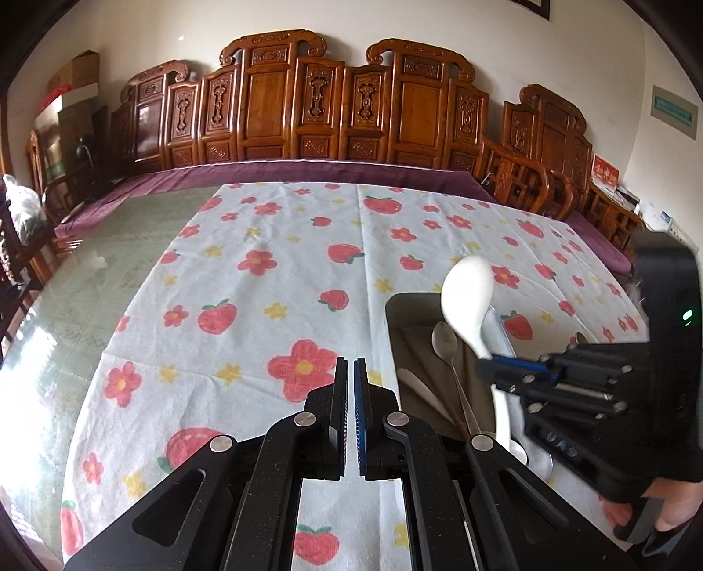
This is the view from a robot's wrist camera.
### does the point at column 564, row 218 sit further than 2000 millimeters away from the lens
no

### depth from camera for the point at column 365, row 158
112.2 centimeters

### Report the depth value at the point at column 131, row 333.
25.6 centimeters

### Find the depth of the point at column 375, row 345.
28.3 centimeters

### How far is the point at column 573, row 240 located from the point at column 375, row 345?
69.0 centimeters

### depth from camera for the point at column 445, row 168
112.9 centimeters

